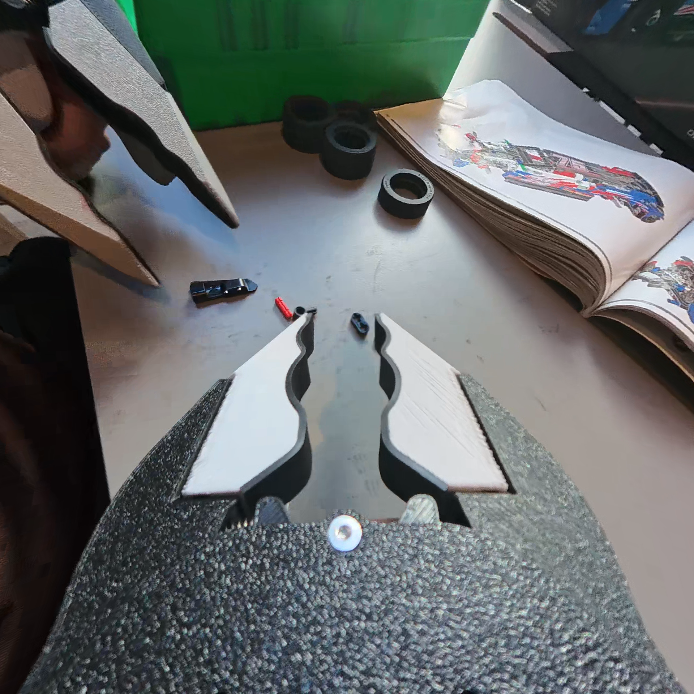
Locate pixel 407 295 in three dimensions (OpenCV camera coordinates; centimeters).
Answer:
(4.2, -3.6, 20.4)

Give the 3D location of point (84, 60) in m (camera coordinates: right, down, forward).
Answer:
(-0.112, -0.122, 0.124)

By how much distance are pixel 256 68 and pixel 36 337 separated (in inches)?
10.96

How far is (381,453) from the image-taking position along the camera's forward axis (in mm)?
80

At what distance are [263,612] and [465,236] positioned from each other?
0.841ft

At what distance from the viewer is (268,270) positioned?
19.6 cm

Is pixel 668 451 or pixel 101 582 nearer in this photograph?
pixel 101 582

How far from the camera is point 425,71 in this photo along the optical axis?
0.922 feet

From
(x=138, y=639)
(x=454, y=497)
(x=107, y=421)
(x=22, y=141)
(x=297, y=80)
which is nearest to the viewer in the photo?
(x=138, y=639)

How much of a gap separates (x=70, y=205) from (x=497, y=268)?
0.837ft

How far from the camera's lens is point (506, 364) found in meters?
0.192

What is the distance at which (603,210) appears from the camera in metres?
0.215

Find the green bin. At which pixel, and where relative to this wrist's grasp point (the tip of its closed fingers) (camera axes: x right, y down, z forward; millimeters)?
(300, 56), offset (-35, -210, 72)

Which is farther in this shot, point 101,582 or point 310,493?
point 310,493

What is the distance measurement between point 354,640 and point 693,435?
269 millimetres

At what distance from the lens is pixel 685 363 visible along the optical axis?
18.8cm

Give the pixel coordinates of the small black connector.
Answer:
[359,324]

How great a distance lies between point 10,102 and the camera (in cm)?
11.3

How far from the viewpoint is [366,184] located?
24.6 cm
